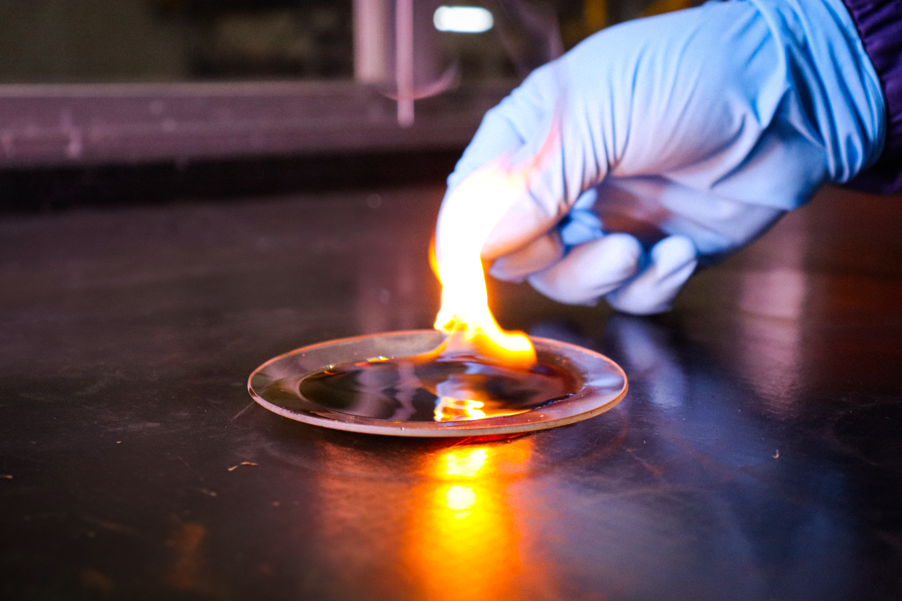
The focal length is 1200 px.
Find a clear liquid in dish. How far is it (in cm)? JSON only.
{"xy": [437, 386], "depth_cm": 30.7}
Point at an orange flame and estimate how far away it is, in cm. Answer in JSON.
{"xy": [470, 273], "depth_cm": 33.9}
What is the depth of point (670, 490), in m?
0.26
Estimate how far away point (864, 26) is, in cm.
38.2
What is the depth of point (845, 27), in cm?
38.5
